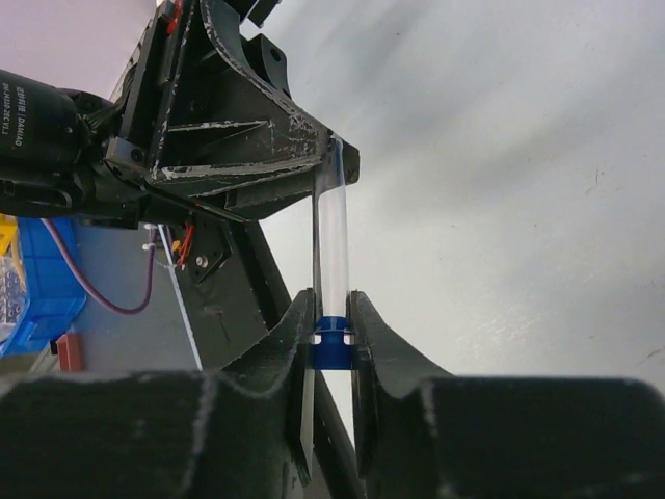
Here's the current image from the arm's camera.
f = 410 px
> Camera-wise, the point at (x=188, y=294) or the point at (x=24, y=161), which is closer?
point at (x=24, y=161)
> Compare the point at (x=411, y=283) with the point at (x=610, y=202): which one is closer to the camera?
point at (x=610, y=202)
> Which one is closer to the lens, the point at (x=503, y=141) or the point at (x=649, y=276), in this image?
point at (x=649, y=276)
> Given 330 mm, is the point at (x=125, y=282) nearer the camera than that? True or false?
false
> What's the as-the-crow-flies distance from the point at (x=411, y=283) to the point at (x=610, y=202)? [mm] Roughly is fine.
136
